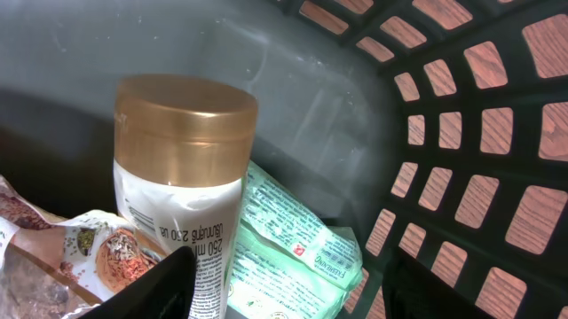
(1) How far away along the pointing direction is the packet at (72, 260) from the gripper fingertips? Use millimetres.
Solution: 15 millimetres
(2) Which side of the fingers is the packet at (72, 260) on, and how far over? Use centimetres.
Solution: 8.5 centimetres to the left
